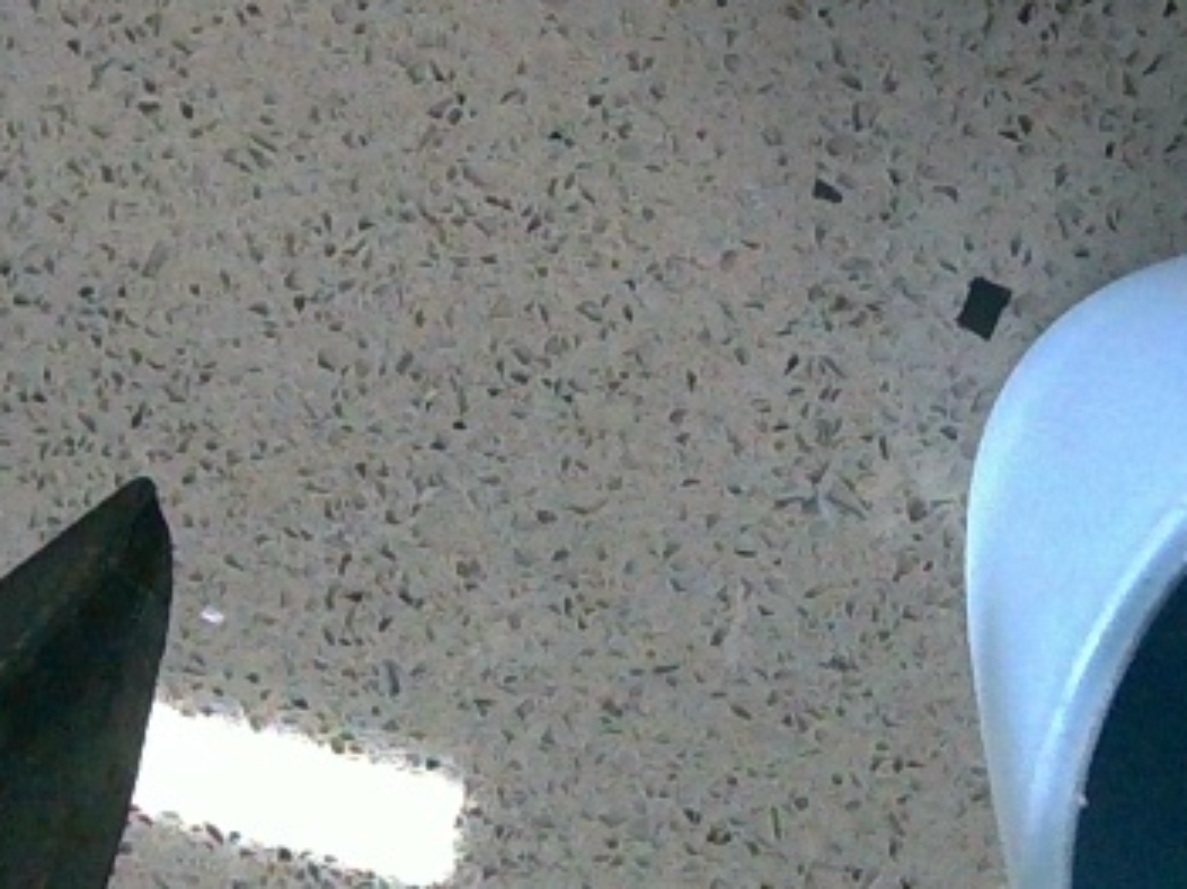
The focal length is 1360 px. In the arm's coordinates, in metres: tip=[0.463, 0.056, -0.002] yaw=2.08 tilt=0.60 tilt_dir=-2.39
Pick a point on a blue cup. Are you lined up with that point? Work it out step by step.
Blue cup: pixel (1097, 535)
Going straight down, the gripper lands at: (743, 439)
Offset right in the picture: about 0.026 m
Offset up in the picture: about 0.001 m
Picture right, in the arm's axes = (cos(yaw), sin(yaw)) = (cos(2.08), sin(2.08)) = (-0.487, 0.873)
Picture up, in the arm's axes = (-sin(yaw), cos(yaw)) = (-0.873, -0.487)
Move = offset right * picture right + offset up * picture up = 0.026 * (-0.487, 0.873) + 0.001 * (-0.873, -0.487) = (-0.014, 0.022) m
Target = tip + move = (0.463, 0.056) + (-0.014, 0.022) = (0.449, 0.078) m
Length of the move = sqrt((-0.014)^2 + 0.022^2) = 0.026 m
Lined up (within 0.02 m)? 0.026 >= 0.02, so no
